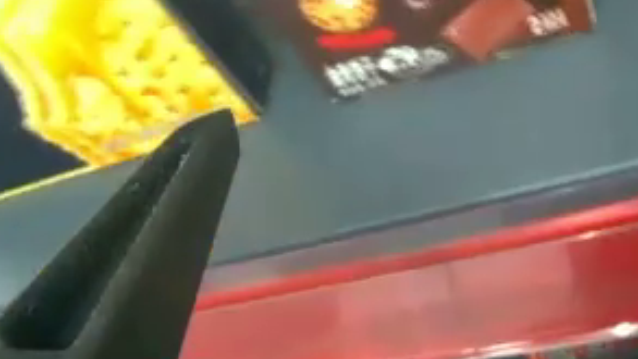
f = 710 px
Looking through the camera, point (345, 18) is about 21.5 centimeters away.
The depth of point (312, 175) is 23.3 centimeters.
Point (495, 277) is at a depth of 19.3 centimeters.
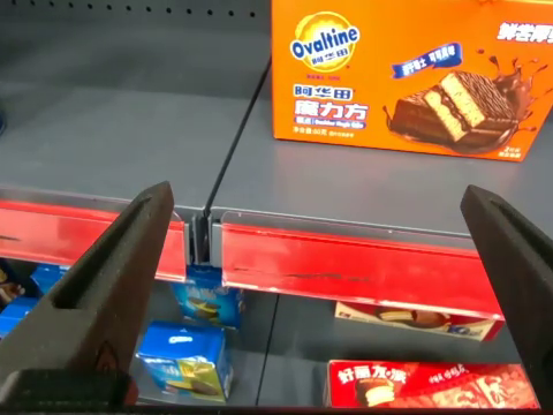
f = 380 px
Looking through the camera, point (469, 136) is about 26.5 centimeters away.
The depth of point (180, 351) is 50.2 centimeters.
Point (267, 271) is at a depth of 24.3 centimeters.
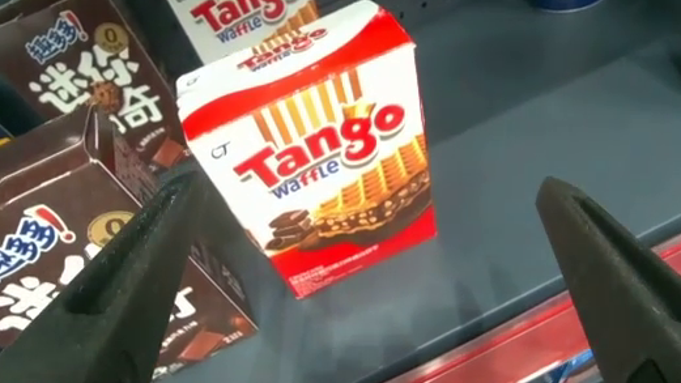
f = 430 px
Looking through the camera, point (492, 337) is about 22.6 centimeters away.
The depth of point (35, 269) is 16.3 centimeters.
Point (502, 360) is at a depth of 22.8 centimeters.
